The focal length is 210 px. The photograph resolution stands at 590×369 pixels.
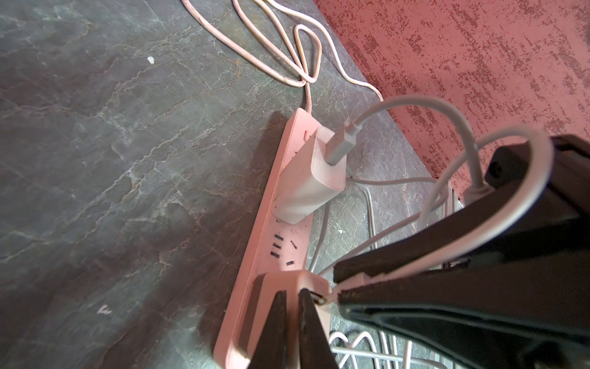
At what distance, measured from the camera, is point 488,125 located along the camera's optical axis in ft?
1.58

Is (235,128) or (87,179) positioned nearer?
(87,179)

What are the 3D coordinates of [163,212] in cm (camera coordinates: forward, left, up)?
(14.4, 9.0, -1.9)

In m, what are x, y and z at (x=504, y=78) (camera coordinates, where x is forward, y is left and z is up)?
(0.436, -0.447, 0.206)

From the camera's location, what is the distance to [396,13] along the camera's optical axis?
0.48 meters

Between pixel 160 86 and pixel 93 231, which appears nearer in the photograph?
pixel 93 231

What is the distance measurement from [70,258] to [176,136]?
97 millimetres

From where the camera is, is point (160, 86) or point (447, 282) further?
point (160, 86)

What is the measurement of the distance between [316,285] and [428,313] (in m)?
0.05

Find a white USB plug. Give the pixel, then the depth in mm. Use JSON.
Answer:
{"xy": [353, 283], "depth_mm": 89}

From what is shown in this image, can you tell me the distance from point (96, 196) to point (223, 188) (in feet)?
0.26

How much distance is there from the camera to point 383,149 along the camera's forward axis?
1.338 feet

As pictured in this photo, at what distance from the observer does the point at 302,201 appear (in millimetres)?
140

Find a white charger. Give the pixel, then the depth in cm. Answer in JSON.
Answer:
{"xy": [311, 182], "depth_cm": 12.3}

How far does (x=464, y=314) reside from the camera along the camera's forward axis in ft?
0.21

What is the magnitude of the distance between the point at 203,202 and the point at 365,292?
13.2cm

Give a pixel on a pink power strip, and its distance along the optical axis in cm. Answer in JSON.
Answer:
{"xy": [280, 230], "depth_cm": 16.2}

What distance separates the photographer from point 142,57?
7.05 inches

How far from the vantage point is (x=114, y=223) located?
0.416 ft

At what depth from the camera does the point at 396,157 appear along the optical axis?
434mm
